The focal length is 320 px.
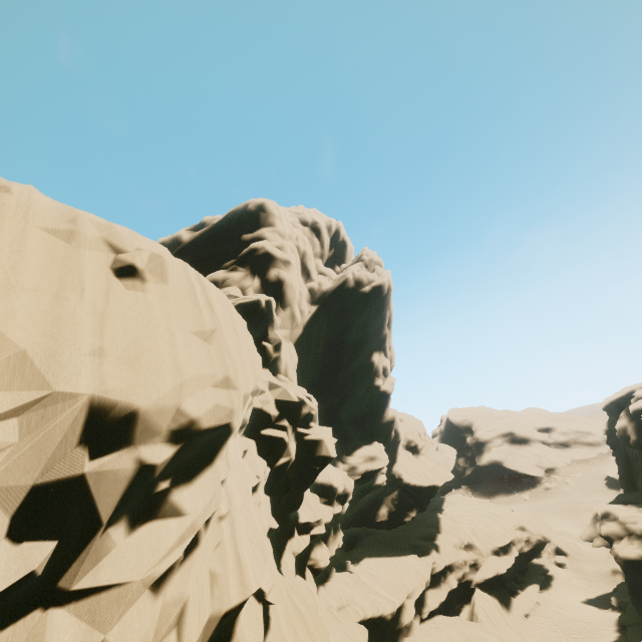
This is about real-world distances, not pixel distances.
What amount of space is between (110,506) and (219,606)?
3.21 metres

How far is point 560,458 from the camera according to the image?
3014 inches

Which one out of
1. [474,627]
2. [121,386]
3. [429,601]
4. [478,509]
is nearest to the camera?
[121,386]

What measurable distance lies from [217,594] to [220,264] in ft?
73.3

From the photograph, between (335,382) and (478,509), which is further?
(478,509)

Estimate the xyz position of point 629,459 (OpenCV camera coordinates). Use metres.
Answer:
(35.31, 15.91, 36.75)

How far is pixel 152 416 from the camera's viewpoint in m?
5.82

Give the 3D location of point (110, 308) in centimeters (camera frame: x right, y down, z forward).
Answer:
(-460, -27, 703)

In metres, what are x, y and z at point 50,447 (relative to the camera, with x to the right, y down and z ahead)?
(-3.96, 1.86, 4.71)

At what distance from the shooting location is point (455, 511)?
1832 inches

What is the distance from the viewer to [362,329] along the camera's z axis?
35906mm

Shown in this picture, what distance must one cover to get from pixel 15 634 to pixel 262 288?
2159 centimetres

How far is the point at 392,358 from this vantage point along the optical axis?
143 feet

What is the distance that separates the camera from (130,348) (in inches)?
257

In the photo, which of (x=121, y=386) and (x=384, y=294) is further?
(x=384, y=294)

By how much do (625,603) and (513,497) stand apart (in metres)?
43.8

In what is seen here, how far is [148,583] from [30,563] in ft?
6.47

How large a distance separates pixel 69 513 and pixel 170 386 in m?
2.29

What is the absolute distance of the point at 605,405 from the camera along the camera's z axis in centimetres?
3900

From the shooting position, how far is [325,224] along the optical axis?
3741 cm

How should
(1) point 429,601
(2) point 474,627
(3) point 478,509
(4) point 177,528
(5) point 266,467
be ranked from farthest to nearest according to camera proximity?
1. (3) point 478,509
2. (1) point 429,601
3. (2) point 474,627
4. (5) point 266,467
5. (4) point 177,528

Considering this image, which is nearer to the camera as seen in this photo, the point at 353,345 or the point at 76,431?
the point at 76,431

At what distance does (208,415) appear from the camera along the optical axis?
7.00m
